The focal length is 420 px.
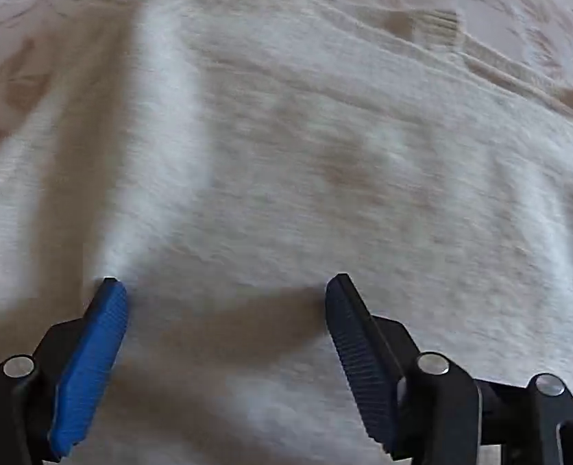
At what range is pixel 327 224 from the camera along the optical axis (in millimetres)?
136

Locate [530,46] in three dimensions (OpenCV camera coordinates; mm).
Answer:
(200, -135, 270)

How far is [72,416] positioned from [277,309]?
0.222 ft

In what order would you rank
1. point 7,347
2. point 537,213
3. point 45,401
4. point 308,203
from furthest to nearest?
1. point 537,213
2. point 308,203
3. point 7,347
4. point 45,401

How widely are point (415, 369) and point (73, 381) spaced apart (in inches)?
2.62

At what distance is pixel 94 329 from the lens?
0.288ft

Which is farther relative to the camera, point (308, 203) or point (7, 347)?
point (308, 203)

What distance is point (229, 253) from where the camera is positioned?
0.13 metres

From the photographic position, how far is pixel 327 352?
0.398ft

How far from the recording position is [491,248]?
0.15m

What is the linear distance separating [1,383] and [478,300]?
142 millimetres

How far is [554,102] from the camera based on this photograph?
236mm

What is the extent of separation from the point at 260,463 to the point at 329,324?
45 mm

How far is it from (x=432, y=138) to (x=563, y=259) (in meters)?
0.08

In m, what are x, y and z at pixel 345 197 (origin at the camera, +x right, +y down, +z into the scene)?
(0.020, -0.011, 0.141)

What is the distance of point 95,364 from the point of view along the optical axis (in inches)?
3.39

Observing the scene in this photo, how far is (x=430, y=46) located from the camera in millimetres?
219

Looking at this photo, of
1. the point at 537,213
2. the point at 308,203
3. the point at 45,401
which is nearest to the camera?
the point at 45,401

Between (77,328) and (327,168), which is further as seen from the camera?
(327,168)

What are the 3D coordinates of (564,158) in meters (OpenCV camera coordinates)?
(0.145, -0.031, 0.181)

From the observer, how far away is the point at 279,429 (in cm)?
11.1

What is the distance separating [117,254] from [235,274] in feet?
0.12

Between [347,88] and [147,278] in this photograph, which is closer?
[147,278]
